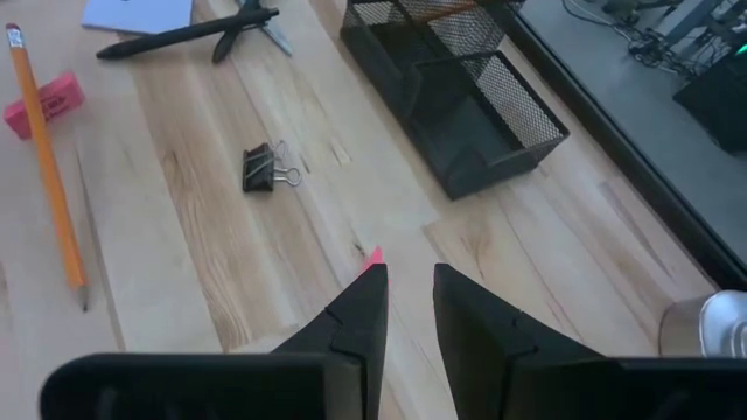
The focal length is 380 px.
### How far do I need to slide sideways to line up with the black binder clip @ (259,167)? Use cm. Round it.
9 left

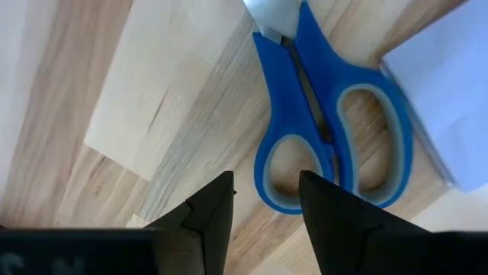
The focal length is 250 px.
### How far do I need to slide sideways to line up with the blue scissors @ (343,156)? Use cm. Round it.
3 right

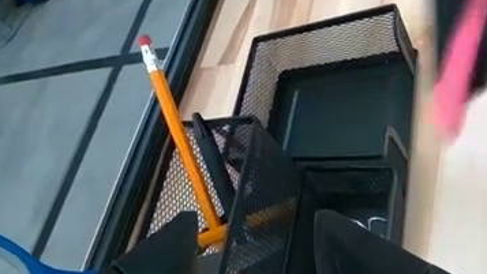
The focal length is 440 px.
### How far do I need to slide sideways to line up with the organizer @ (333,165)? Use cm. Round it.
5 right

